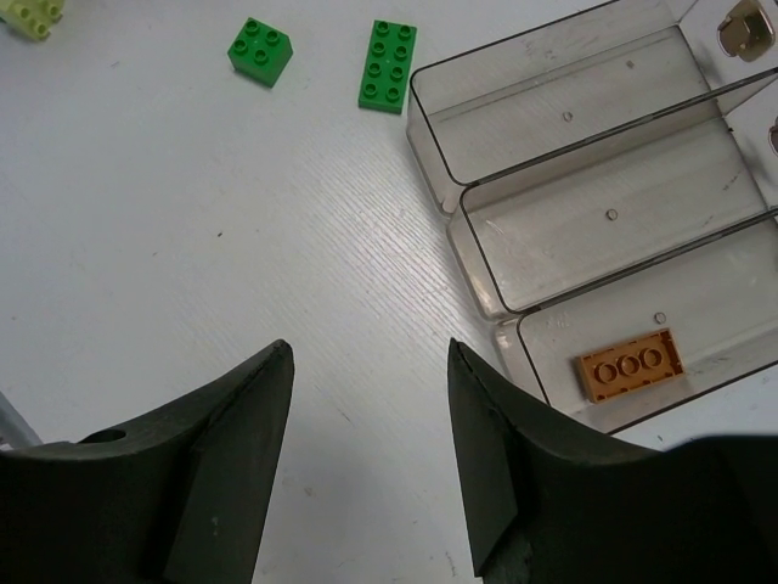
### If the dark green square lego at pixel 260,51 and the orange lego at pixel 644,361 were packed in a box in reverse order from how the photo shows them, which side would the orange lego at pixel 644,361 be on, right or left?
left

### After rotating the image 180 degrees, would the orange lego at pixel 644,361 be shown lower than the dark green square lego at pixel 260,51?
no

### If the robot shifts sideways to the camera's left, does it go toward or away from the orange lego at pixel 644,361?
away from

